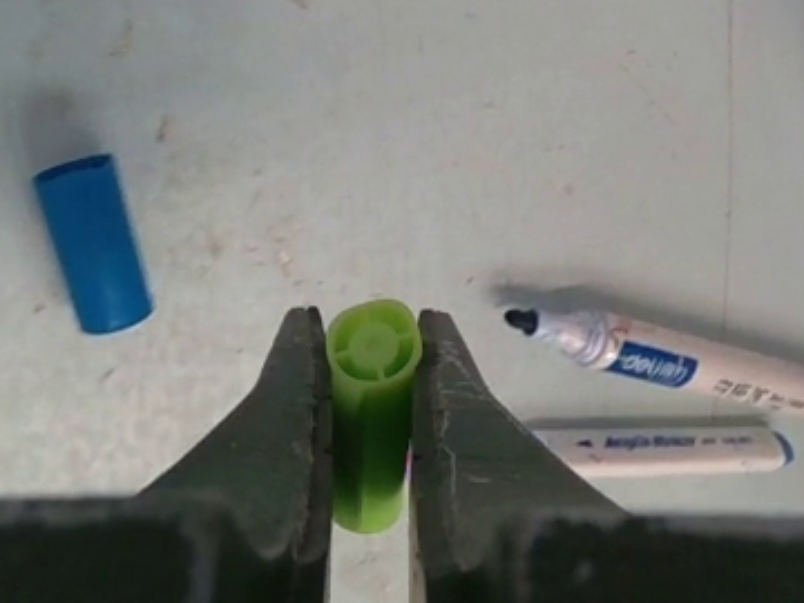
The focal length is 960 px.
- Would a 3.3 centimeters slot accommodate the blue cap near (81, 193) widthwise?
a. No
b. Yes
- b
